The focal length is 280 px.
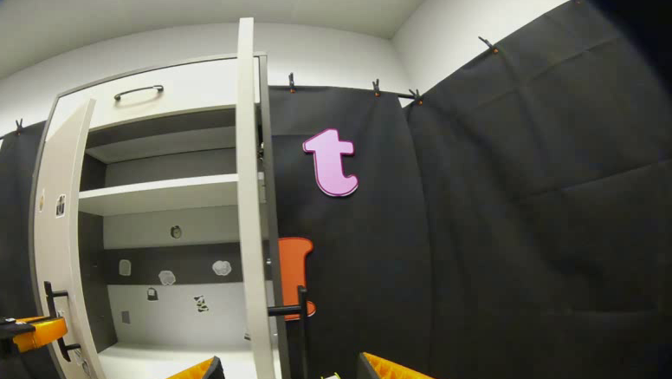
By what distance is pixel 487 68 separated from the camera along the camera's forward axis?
370mm

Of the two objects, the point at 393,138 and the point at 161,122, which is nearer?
the point at 161,122

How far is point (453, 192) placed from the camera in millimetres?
435

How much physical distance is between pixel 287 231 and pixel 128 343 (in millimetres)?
289

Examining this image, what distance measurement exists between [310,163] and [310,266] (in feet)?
0.576

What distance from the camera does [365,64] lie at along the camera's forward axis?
0.969m

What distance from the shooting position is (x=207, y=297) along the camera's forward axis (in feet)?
0.915

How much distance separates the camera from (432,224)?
0.467m

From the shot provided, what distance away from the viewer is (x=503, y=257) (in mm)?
339

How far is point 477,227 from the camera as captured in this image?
388mm

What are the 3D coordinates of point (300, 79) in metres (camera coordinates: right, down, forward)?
(-0.098, -0.416, 0.850)

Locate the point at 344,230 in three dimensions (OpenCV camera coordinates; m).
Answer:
(0.013, 0.069, 0.415)

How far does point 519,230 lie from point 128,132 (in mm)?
479

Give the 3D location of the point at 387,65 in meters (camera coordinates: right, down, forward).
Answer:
(0.225, -0.569, 1.011)

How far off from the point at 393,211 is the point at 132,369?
1.441 ft

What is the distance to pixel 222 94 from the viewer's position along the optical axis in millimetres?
212

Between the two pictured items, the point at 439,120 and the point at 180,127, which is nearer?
the point at 180,127

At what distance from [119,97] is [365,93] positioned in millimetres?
414

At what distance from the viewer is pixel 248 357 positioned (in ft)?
0.795

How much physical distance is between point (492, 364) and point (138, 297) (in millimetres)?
519

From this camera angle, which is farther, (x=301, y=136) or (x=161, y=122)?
(x=301, y=136)
